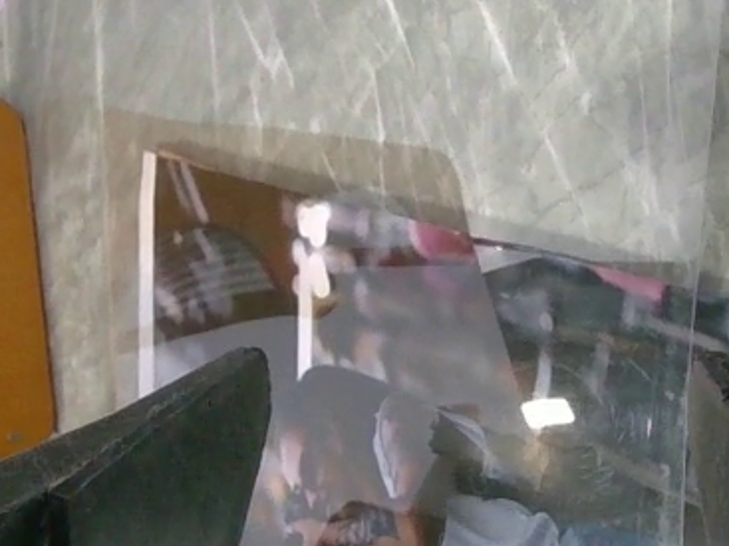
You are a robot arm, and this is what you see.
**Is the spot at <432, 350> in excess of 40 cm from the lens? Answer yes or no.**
No.

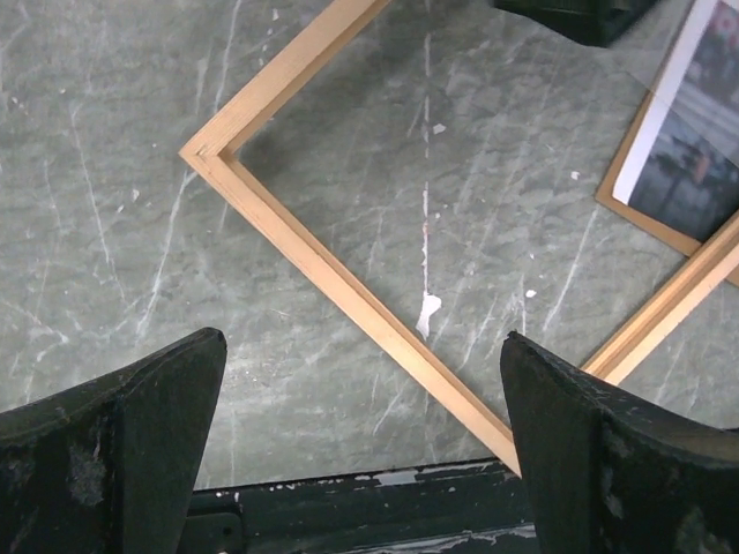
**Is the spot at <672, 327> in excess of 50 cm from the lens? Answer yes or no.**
No.

